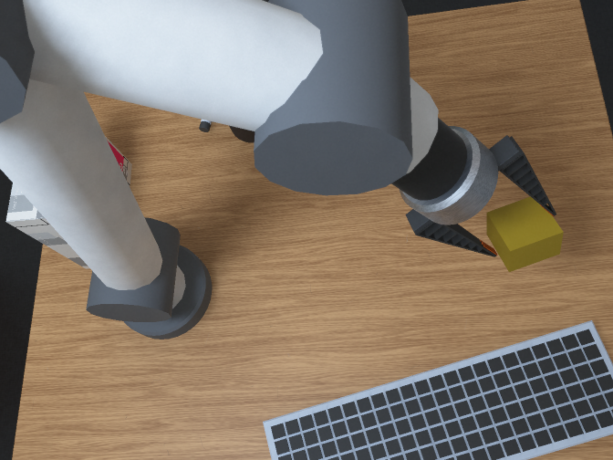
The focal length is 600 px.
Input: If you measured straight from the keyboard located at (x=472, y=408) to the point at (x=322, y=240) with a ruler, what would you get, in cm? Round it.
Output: 30cm
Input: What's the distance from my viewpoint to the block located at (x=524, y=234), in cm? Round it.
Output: 58cm
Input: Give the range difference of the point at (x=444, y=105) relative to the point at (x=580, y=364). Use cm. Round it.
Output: 17cm
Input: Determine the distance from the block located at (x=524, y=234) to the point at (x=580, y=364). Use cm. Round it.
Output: 25cm
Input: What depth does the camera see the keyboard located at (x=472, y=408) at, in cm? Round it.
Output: 73cm
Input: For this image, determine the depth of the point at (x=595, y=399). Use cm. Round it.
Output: 71cm
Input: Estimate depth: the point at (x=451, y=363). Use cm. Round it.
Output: 76cm
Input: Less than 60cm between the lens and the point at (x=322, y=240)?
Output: No
